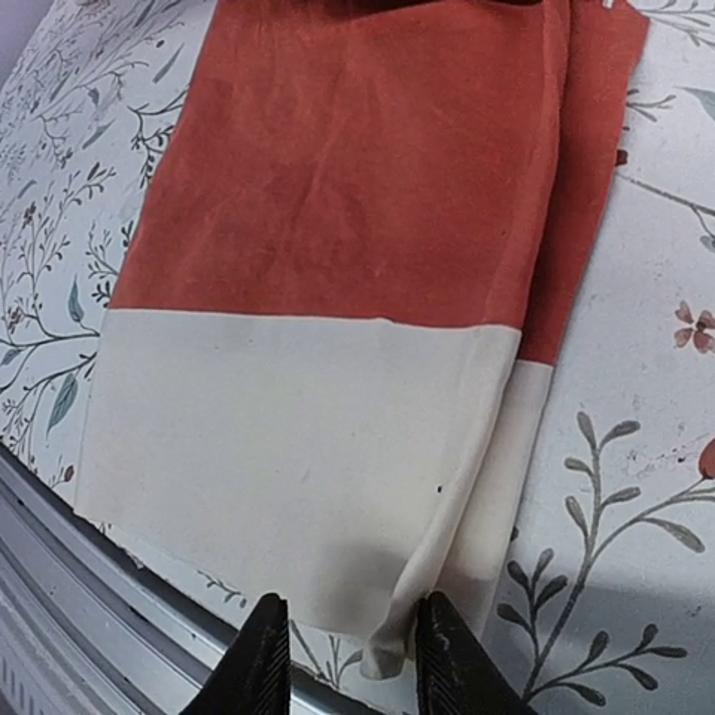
> What's the offset between my fingertips and the fabric at (321, 301), per axis of my own frame? In centimetres, please. A rough figure will do.
Left by 1 centimetre, up by 4 centimetres, forward by 6 centimetres.
